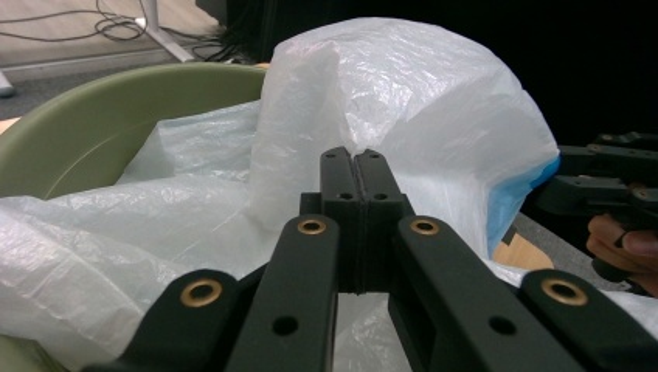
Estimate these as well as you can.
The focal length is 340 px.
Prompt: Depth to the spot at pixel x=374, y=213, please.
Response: 85 mm

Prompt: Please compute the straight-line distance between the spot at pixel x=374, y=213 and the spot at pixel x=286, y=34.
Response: 1653 mm

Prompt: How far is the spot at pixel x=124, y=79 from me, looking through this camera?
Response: 183 mm

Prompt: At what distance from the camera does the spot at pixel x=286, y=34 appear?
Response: 1563 mm

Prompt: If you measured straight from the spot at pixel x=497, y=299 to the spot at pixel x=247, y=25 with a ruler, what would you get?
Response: 1898 mm

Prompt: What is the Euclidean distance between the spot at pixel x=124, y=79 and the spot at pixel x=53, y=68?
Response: 1691 mm

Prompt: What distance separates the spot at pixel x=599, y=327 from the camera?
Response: 51 mm

